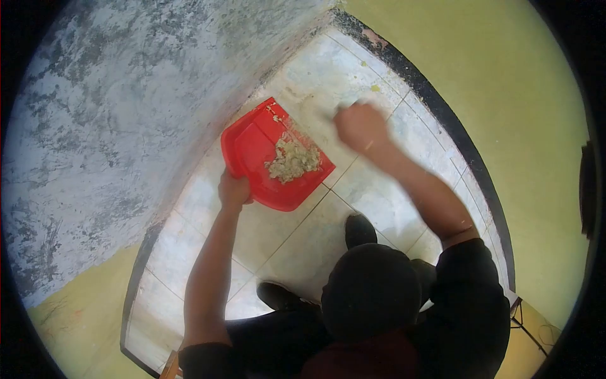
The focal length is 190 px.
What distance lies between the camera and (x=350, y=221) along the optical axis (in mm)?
572

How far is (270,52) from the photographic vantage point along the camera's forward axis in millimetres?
403

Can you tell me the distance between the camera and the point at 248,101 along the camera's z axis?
0.529 m

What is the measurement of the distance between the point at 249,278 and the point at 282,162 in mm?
430

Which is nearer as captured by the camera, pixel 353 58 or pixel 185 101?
pixel 185 101

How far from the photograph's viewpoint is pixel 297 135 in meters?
0.540

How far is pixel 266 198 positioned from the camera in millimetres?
499

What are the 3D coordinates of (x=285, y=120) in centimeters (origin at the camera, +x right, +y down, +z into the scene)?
(-4.0, -20.0, 53.2)

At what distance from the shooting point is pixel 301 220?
1.962ft

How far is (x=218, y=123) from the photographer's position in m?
0.499

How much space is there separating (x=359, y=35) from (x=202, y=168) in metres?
0.677

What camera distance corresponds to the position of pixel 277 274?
62.3cm

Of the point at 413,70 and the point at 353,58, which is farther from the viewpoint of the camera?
the point at 353,58

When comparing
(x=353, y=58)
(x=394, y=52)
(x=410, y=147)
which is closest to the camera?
(x=394, y=52)

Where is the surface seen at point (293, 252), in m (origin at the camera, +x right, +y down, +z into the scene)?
(-0.018, 0.206, 0.614)

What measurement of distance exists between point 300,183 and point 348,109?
29.7 cm

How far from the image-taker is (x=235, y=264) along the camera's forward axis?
2.064 ft

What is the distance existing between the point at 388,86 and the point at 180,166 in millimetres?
694

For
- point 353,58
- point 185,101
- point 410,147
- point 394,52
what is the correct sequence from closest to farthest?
point 185,101
point 394,52
point 353,58
point 410,147

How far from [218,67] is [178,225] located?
0.556 m

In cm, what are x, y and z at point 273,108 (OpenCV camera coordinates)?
(-7.4, -23.8, 52.8)

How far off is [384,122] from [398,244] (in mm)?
516

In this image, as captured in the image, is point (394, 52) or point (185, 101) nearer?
point (185, 101)
